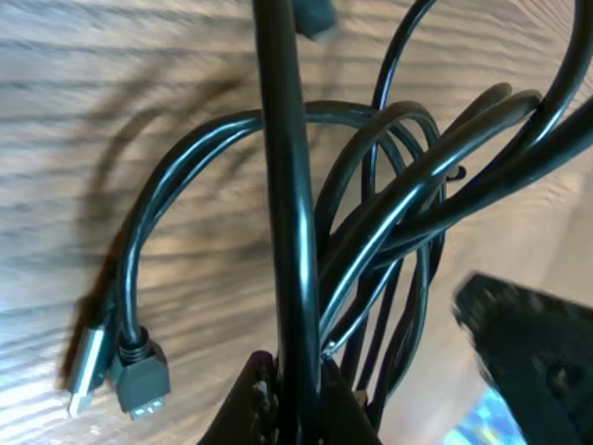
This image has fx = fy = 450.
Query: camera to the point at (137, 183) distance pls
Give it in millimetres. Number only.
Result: 126
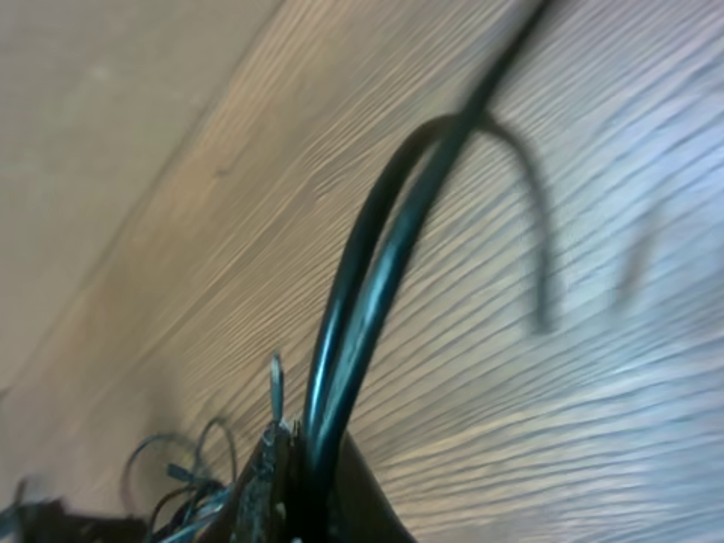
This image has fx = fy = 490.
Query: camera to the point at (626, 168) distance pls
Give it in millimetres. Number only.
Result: 264
